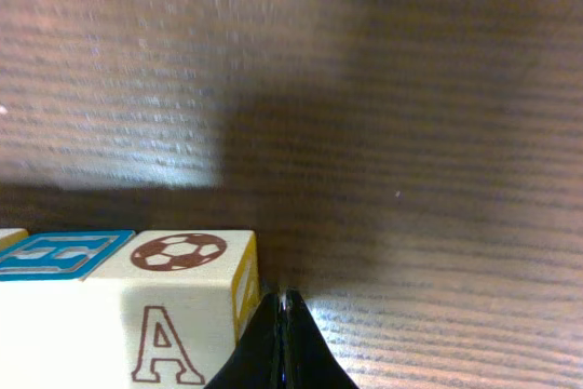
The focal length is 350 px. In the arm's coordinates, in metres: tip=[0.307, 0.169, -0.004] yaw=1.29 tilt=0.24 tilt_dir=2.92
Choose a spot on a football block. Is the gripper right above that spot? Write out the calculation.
Football block: at (72, 317)
Going straight down, the gripper lands at: (274, 309)
Error right in the image ≈ -0.041 m
Error up in the image ≈ 0.014 m (measured parallel to the ground, though from here the point appears below the landing spot)
Image right, in the arm's axes = (cos(yaw), sin(yaw)) = (cos(1.29), sin(1.29)) = (0.277, 0.961)
Image up, in the arm's axes = (-sin(yaw), cos(yaw)) = (-0.961, 0.277)
Move = error right × image right + error up × image up = -0.041 × (0.277, 0.961) + 0.014 × (-0.961, 0.277) = (-0.025, -0.036) m
New position = tip + move = (0.307, 0.169) + (-0.025, -0.036) = (0.282, 0.133) m
Distance to move = √((-0.025)² + (-0.036)²) = 0.044 m
Lined up (within 0.02 m)? 0.044 ≥ 0.02, so no
